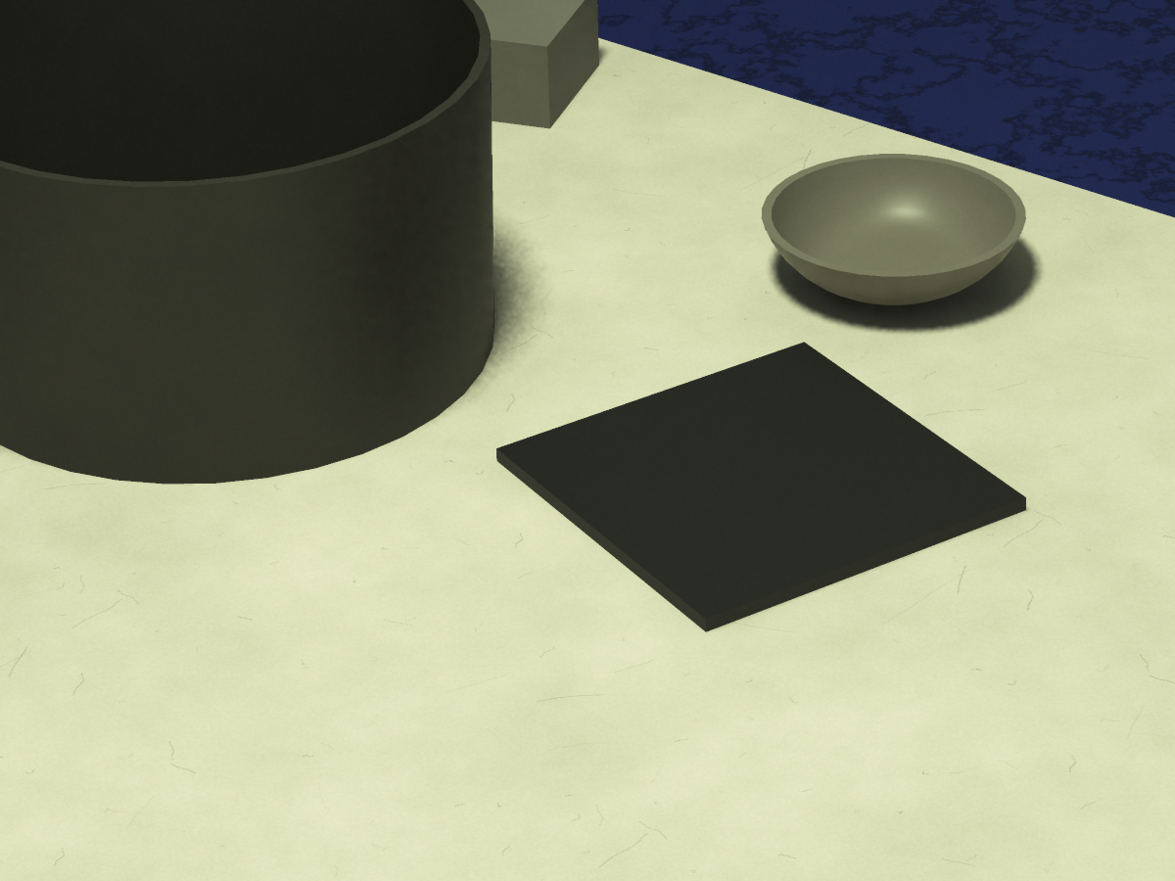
What's the camera depth reading for the spot at (922, 473), in millimeters?
=> The depth is 1108mm.
What's the range from the camera to the tile at pixel (758, 484), in millimeters?
=> Around 1106mm.
Could you estimate how far the spot at (339, 385) is from the camera, in millimeters?
=> I'd estimate 1117mm.
How much distance lies between the tile at pixel (758, 484) and the bowl at pixel (893, 226), point to point, in millimeters?
=> 156mm or so.
Which one's further back, the bowl at pixel (893, 226) or the spot at (872, 110)?
=> That would be the spot at (872, 110).
does the spot at (757, 416) sit closer to the lens than the spot at (555, 6) does
=> Yes.
I want to know how far the spot at (309, 152) is from the camera. Use millimeters.
=> Estimated at 1245mm.
Camera-to-spot at (539, 405) range, in millimeters?
=> The spot at (539, 405) sits about 1154mm away.
